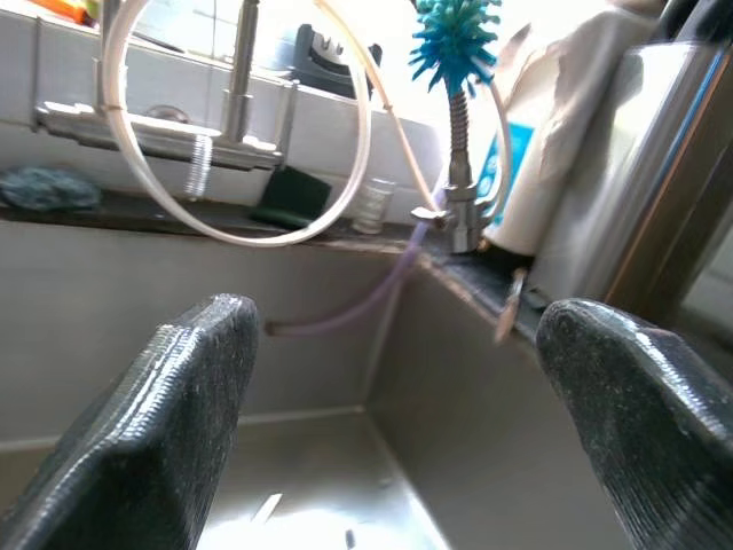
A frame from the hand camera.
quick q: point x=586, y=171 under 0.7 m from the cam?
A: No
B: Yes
B
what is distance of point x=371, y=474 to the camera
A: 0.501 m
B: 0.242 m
A
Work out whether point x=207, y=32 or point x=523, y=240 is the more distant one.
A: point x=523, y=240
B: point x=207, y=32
A
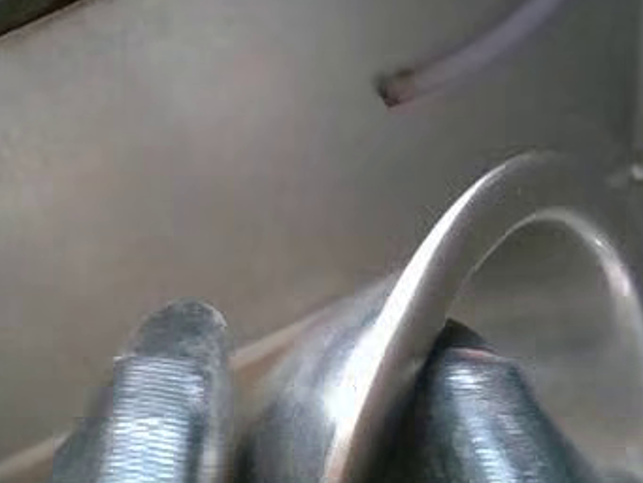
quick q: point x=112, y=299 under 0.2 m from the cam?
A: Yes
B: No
B
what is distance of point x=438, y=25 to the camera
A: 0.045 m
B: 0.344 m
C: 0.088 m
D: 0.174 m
B
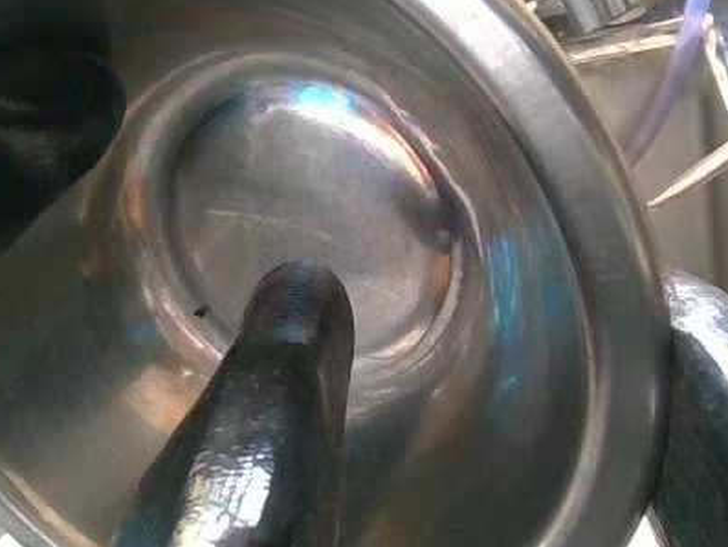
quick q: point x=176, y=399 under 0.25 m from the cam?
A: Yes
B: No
A
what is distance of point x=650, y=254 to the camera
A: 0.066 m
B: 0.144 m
A
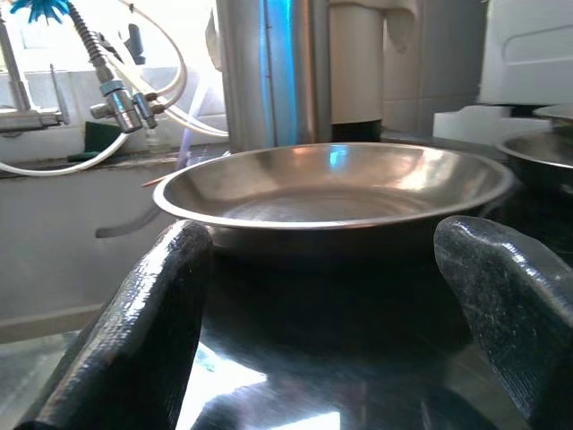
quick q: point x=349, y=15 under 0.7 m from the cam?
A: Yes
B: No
A
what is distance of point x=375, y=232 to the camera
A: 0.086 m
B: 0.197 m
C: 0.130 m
C
